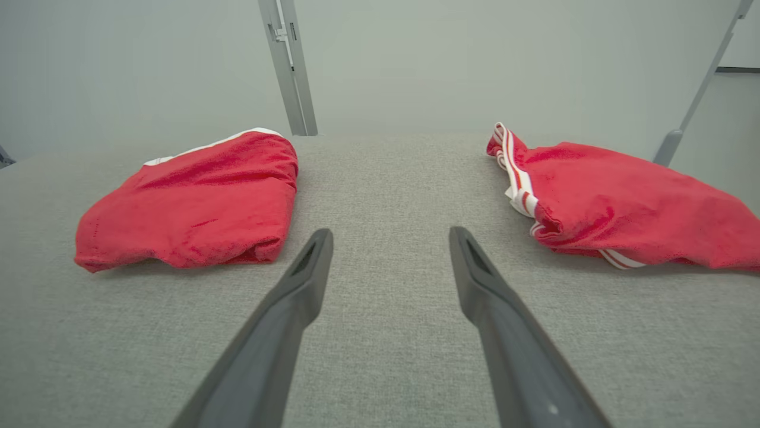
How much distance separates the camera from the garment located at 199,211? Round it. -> 24 cm
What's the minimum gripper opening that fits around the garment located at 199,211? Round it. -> 17 cm
